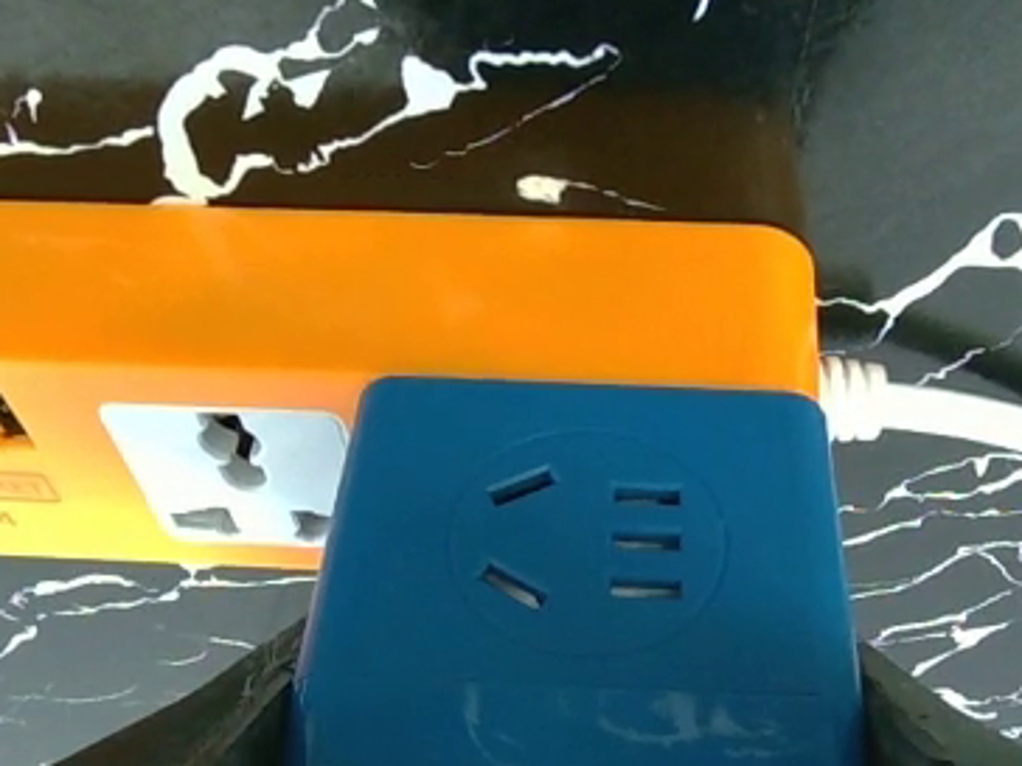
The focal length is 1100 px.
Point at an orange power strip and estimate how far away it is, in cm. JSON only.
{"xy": [37, 352], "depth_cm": 14.0}
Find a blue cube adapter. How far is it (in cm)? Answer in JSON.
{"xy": [574, 657], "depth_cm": 11.2}
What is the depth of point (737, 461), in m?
0.124
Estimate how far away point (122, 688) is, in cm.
29.1
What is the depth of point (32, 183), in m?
0.154
